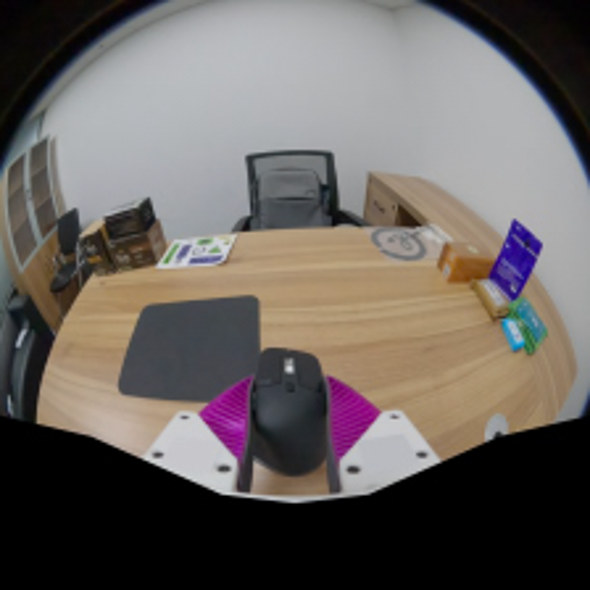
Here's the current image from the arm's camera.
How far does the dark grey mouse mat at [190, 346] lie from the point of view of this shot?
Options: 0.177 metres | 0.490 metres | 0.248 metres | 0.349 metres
0.349 metres
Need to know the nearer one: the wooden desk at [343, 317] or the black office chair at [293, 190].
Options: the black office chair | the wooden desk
the wooden desk
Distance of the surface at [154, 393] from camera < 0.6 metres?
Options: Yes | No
Yes
